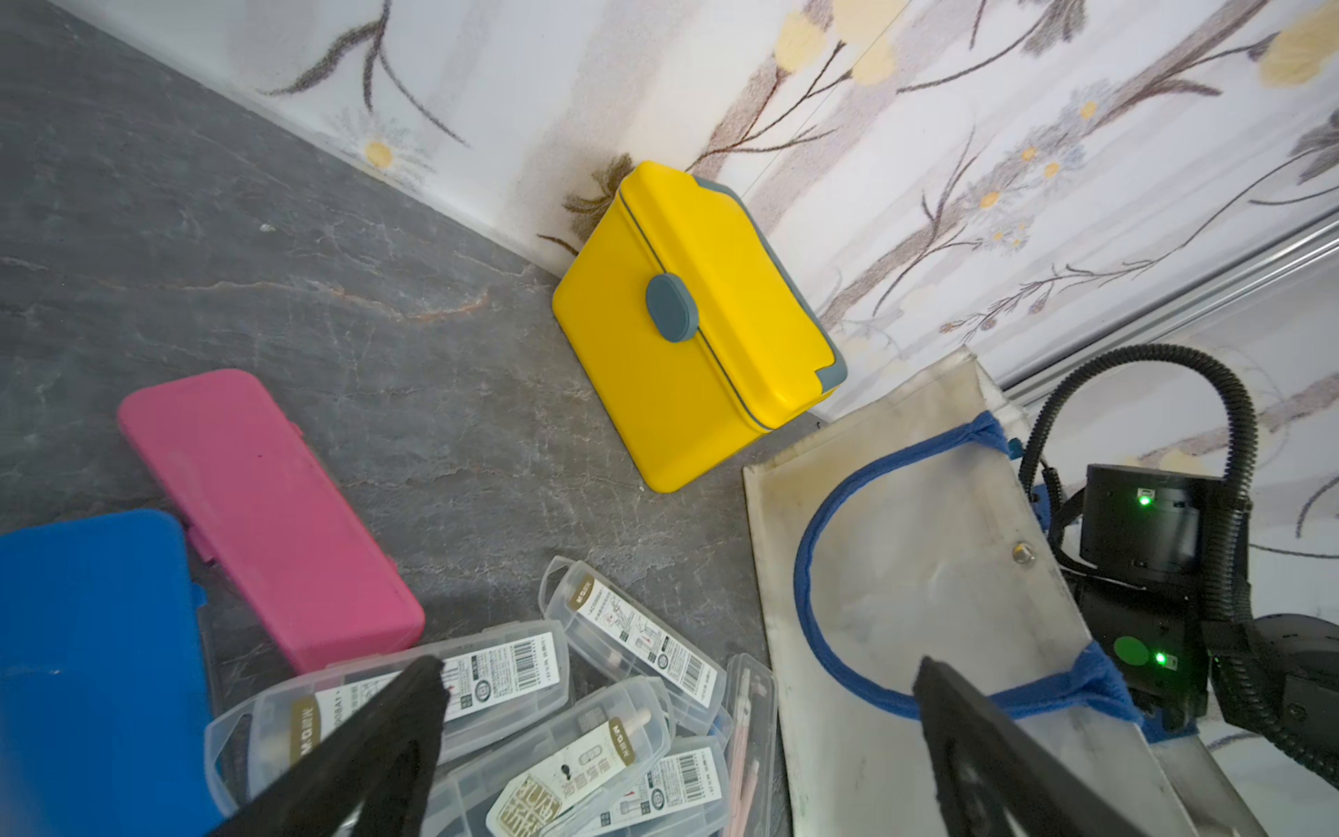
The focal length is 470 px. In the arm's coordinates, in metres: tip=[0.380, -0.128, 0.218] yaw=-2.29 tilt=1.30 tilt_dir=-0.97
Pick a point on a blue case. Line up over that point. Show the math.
Blue case: at (141, 672)
Going straight down, the gripper lands at: (384, 780)
Gap right in the picture ~ -0.096 m
Gap up in the picture ~ 0.023 m
Picture right, in the arm's axes = (cos(yaw), sin(yaw)) = (cos(-2.29), sin(-2.29)) = (-0.659, -0.752)
Picture up, in the arm's axes = (-sin(yaw), cos(yaw)) = (0.752, -0.659)
Move = gap right * picture right + gap up * picture up = -0.096 * (-0.659, -0.752) + 0.023 * (0.752, -0.659) = (0.081, 0.057) m
Goal = tip + move = (0.380, -0.128) + (0.081, 0.057) = (0.461, -0.071) m
Length of the move = sqrt(0.081**2 + 0.057**2) = 0.099 m
Lined up already (within 0.02 m)? 0.099 >= 0.02, so no
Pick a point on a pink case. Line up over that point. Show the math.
Pink case: at (211, 434)
Going straight down, the gripper lands at: (384, 780)
Gap right in the picture ~ -0.123 m
Gap up in the picture ~ 0.109 m
Picture right, in the arm's axes = (cos(yaw), sin(yaw)) = (cos(-2.29), sin(-2.29)) = (-0.659, -0.752)
Picture up, in the arm's axes = (-sin(yaw), cos(yaw)) = (0.752, -0.659)
Move = gap right * picture right + gap up * picture up = -0.123 * (-0.659, -0.752) + 0.109 * (0.752, -0.659) = (0.163, 0.021) m
Goal = tip + move = (0.380, -0.128) + (0.163, 0.021) = (0.543, -0.107) m
Length of the move = sqrt(0.163**2 + 0.021**2) = 0.164 m
Lined up already (within 0.02 m)? 0.164 >= 0.02, so no
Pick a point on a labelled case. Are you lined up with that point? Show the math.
Labelled case: at (621, 637)
Going straight down, the gripper lands at: (384, 780)
Gap right in the picture ~ 0.097 m
Gap up in the picture ~ 0.069 m
Picture right, in the arm's axes = (cos(yaw), sin(yaw)) = (cos(-2.29), sin(-2.29)) = (-0.659, -0.752)
Picture up, in the arm's axes = (-sin(yaw), cos(yaw)) = (0.752, -0.659)
Move = gap right * picture right + gap up * picture up = 0.097 * (-0.659, -0.752) + 0.069 * (0.752, -0.659) = (-0.012, -0.118) m
Goal = tip + move = (0.380, -0.128) + (-0.012, -0.118) = (0.368, -0.246) m
Length of the move = sqrt((-0.012)**2 + (-0.118)**2) = 0.119 m
Lined up (within 0.02 m)? 0.119 >= 0.02, so no
